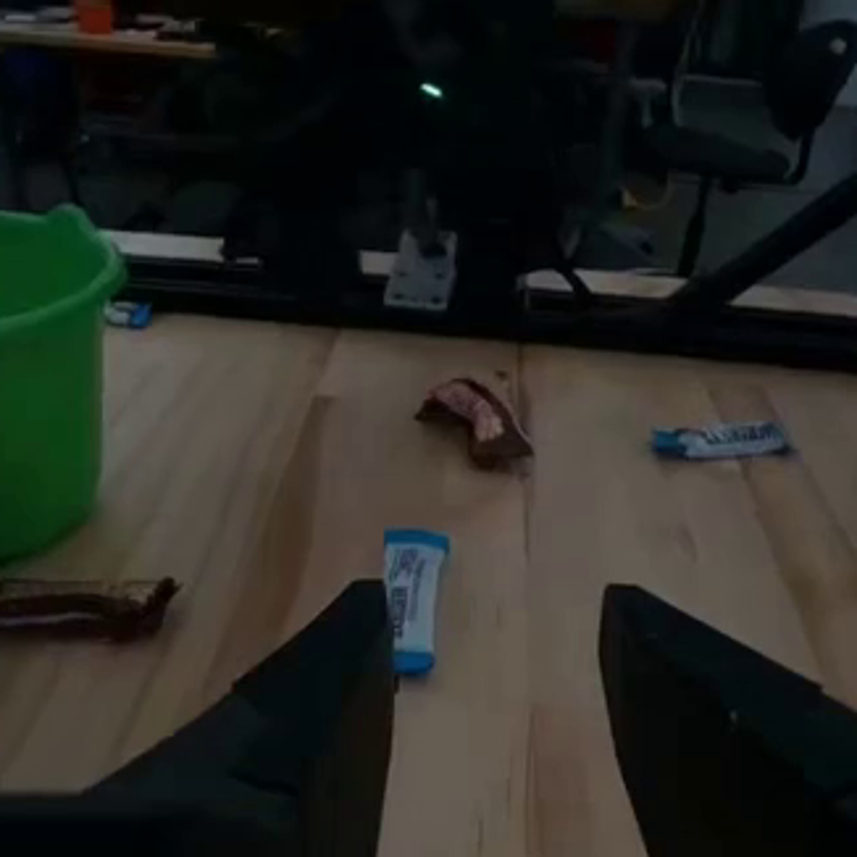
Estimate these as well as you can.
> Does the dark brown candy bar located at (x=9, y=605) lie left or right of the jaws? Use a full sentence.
Horizontally, the dark brown candy bar located at (x=9, y=605) is offset from the gripper to the left.
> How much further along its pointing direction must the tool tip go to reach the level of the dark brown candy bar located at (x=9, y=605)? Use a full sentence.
In the gripper's forward direction, the gap from the tips to the dark brown candy bar located at (x=9, y=605) measures 0.234 metres.
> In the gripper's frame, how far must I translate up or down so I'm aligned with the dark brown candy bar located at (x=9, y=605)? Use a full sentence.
For the arm to point straight at the dark brown candy bar located at (x=9, y=605), its up/down shift in gripper coordinates is 0.124 metres down.
